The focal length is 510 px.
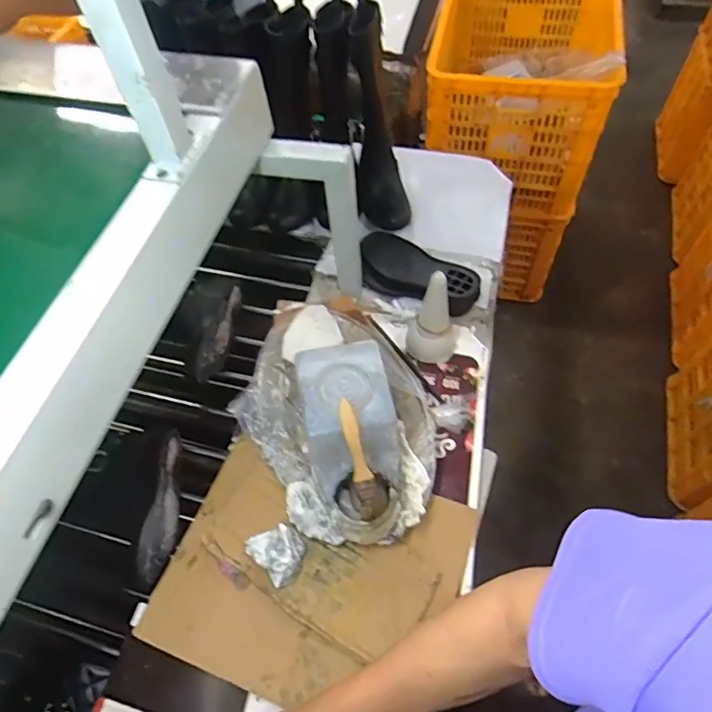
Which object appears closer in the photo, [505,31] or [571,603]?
[571,603]

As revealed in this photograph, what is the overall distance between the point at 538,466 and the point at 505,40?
4.525ft

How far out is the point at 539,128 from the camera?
1.26m

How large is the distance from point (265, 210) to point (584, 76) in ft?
2.61

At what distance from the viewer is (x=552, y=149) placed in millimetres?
1294

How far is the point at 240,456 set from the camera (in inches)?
26.73

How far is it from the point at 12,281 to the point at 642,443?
5.028 ft

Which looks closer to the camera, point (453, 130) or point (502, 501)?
point (453, 130)

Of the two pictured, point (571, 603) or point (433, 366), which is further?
point (433, 366)

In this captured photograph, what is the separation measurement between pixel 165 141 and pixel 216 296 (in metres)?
0.38

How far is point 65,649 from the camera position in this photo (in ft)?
1.88

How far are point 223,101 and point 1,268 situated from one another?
0.27 metres

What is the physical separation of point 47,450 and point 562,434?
55.11 inches

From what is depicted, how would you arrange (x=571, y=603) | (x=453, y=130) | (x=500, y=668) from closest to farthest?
1. (x=571, y=603)
2. (x=500, y=668)
3. (x=453, y=130)

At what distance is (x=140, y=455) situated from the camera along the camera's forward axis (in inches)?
27.83

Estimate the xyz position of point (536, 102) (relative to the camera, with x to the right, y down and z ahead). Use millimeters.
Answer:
(424, -595, 1206)

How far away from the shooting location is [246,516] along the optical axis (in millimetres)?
626

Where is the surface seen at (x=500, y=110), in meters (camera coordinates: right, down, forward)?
(0.347, -0.593, 1.237)

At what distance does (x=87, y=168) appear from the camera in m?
0.52

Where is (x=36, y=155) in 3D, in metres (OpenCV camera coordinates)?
(-0.327, -0.205, 0.526)

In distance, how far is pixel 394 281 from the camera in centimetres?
80.1

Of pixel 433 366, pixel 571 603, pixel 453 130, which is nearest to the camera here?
pixel 571 603

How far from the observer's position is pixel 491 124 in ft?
4.17
